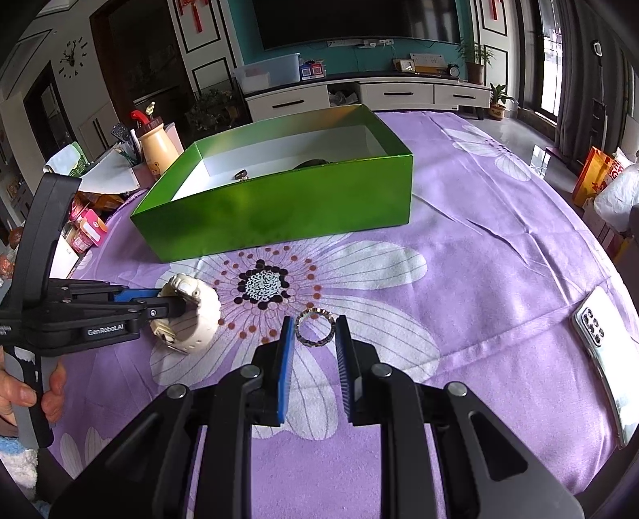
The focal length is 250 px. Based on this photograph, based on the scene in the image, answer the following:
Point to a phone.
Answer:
(604,353)

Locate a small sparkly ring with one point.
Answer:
[298, 329]

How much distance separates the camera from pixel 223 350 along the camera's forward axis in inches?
6.71

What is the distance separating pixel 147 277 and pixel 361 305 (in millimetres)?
240

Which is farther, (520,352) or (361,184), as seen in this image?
(361,184)

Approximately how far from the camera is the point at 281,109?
1.597m

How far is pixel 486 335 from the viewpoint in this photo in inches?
5.59

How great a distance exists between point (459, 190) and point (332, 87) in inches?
70.85

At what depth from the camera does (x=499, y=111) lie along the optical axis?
158.2 centimetres

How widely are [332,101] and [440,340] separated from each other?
6.301ft

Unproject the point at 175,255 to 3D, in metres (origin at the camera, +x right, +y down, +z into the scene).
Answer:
(-0.158, -0.005, 0.242)

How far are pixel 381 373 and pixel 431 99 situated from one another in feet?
7.002

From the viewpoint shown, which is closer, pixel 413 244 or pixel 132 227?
pixel 413 244

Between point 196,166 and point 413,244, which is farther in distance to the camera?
point 196,166

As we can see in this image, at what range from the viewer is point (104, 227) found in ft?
1.165

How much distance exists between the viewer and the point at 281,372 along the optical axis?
7.8 centimetres

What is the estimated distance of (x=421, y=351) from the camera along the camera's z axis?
14.7 cm

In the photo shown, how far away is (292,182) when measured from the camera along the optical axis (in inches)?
7.46

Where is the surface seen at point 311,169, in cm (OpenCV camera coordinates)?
(-0.6, -6.9, 18.2)
